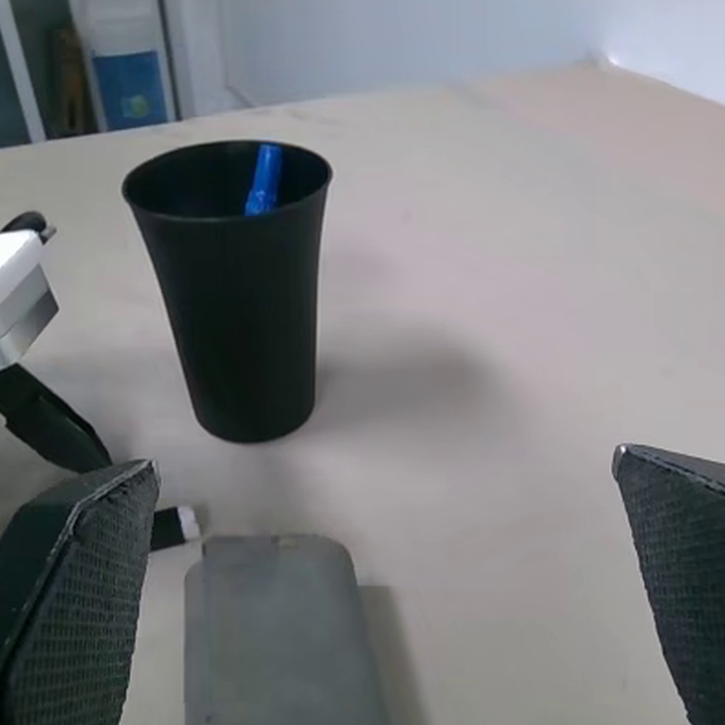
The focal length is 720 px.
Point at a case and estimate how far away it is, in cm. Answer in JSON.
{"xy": [282, 696], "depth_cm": 20.0}
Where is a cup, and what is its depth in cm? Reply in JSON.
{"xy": [231, 293], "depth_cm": 27.8}
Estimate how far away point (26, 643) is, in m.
0.062
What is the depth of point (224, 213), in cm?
31.5
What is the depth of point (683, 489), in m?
0.085
